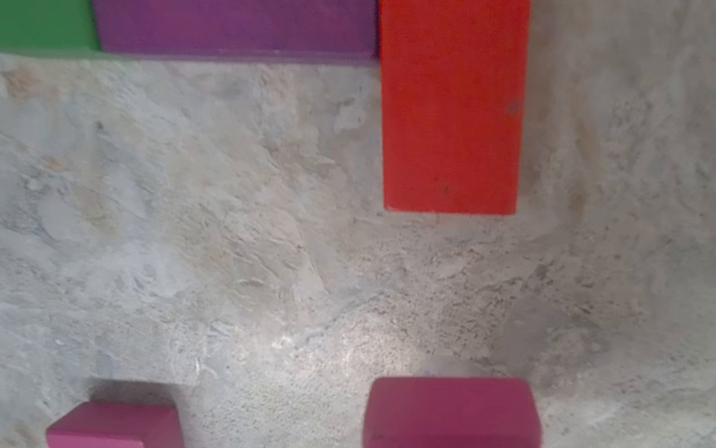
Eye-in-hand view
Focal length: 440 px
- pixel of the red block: column 453, row 37
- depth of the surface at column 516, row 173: 92 mm
